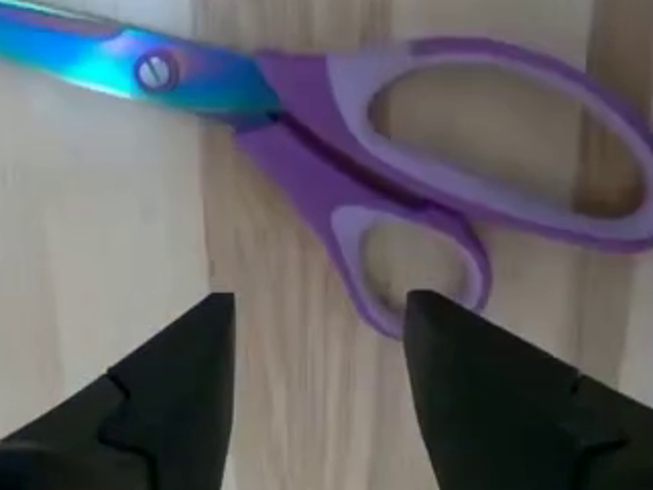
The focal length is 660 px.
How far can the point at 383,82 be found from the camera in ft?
0.483

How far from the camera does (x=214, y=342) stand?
0.084 metres

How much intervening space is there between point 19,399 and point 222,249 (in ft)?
0.260

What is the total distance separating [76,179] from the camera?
16.5 cm

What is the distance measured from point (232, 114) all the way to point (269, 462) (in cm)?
10.2

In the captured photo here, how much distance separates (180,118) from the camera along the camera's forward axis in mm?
159

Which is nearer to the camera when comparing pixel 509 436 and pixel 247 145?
pixel 509 436

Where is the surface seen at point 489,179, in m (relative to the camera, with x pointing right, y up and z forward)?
(0.038, 0.016, 0.159)

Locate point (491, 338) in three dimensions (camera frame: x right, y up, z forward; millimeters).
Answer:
(21, -12, 88)

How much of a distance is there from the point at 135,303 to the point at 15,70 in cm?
6.8

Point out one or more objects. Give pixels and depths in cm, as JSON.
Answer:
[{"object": "scissors", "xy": [281, 112], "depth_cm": 15.0}]

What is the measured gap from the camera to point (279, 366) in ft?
0.595

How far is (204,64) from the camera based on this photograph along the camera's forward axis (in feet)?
0.479

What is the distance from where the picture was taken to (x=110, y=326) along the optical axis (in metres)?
0.179

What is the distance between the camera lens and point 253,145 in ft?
0.499

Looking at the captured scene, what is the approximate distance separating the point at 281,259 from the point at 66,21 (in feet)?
0.256

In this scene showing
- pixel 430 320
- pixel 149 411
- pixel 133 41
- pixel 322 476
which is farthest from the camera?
pixel 322 476

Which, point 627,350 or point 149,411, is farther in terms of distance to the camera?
point 627,350
